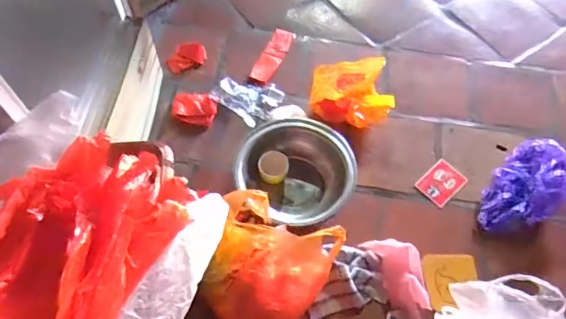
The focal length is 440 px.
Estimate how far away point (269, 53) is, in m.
1.658
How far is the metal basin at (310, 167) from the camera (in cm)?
134.2
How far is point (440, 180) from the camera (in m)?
1.398
